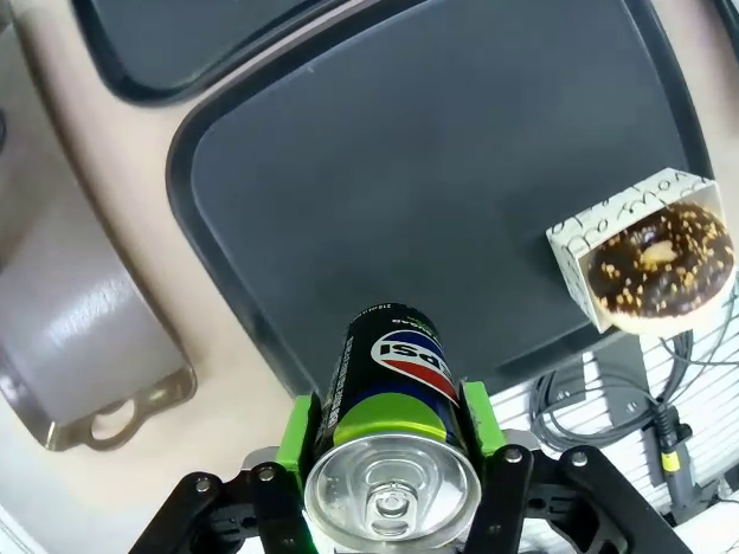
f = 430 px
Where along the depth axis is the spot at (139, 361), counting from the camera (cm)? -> 32.2 cm.
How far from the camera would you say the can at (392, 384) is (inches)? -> 5.5 in.
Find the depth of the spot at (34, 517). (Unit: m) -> 0.514 m.
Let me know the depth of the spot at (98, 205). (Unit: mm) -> 278 mm.
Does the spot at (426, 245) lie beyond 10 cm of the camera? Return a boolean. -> True
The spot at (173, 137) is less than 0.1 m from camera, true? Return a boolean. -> False
